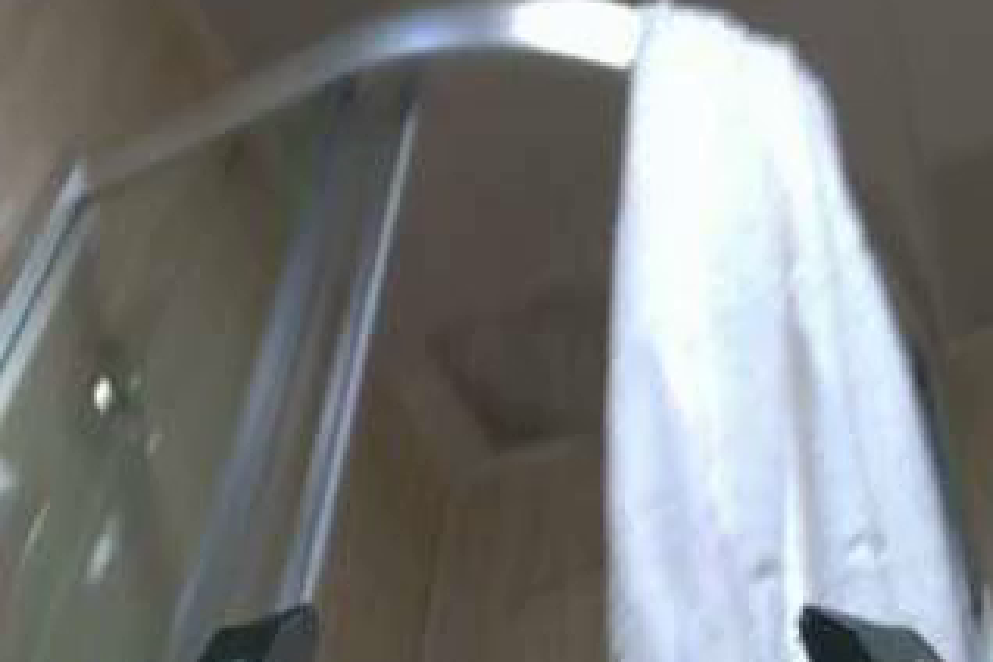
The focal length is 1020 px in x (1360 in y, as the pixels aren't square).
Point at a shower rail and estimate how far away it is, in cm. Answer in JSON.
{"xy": [566, 26], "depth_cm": 96.2}
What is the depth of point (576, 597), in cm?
155.2
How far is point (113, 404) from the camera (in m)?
1.11
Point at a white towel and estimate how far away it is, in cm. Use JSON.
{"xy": [772, 473], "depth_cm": 63.5}
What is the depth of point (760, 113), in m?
0.87
